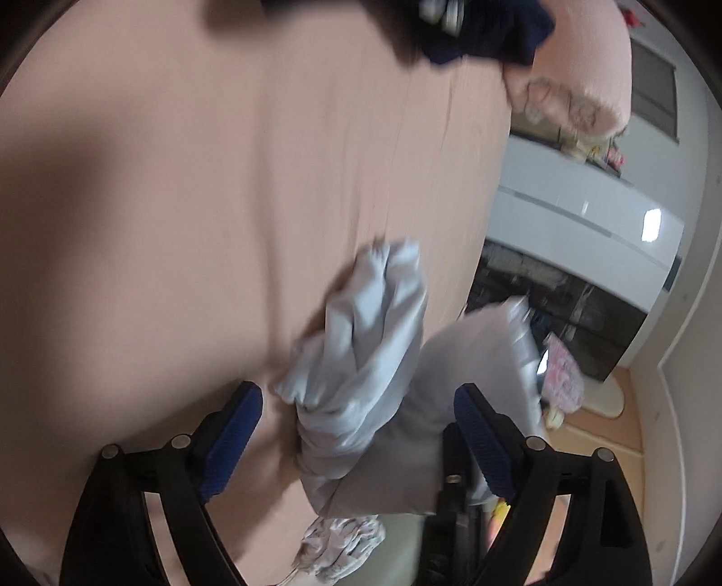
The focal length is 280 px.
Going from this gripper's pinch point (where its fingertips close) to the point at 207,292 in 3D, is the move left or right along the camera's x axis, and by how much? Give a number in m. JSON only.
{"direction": "left", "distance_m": 0.066}

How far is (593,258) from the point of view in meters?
1.324

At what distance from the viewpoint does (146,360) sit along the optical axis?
0.308 feet

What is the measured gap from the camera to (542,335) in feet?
6.016

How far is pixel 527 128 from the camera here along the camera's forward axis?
1250mm

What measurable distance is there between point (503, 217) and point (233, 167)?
189.4 cm

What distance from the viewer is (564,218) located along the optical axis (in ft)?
4.406

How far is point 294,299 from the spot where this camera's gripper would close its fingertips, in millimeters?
70

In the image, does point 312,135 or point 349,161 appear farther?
point 349,161

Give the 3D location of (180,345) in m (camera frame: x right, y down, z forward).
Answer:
(-0.079, 0.016, 0.109)

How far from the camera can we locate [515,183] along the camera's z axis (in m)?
1.442

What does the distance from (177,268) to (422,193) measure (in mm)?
272

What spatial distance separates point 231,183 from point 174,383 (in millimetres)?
95

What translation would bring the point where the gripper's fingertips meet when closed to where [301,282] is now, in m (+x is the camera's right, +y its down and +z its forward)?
(-0.033, -0.052, 0.041)

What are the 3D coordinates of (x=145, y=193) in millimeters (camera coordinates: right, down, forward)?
(-73, -41, 71)

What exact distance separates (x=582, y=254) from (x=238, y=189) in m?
2.008

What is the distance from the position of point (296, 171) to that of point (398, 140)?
0.123 metres

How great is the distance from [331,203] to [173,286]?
0.107 meters

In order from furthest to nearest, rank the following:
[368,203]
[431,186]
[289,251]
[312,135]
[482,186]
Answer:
1. [482,186]
2. [431,186]
3. [368,203]
4. [289,251]
5. [312,135]

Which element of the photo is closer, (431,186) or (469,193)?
(431,186)

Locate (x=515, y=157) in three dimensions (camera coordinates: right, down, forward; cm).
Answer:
(100.6, -96.1, 136.0)

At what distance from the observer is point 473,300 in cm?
204.8

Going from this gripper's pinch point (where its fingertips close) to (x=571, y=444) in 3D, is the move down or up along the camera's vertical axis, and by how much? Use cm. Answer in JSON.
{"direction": "down", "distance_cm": 81.2}

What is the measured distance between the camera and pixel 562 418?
4.276 feet

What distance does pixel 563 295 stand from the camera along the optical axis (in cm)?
160.9

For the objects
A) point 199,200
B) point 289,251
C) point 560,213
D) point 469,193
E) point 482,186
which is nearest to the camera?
point 199,200

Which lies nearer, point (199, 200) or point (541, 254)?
point (199, 200)
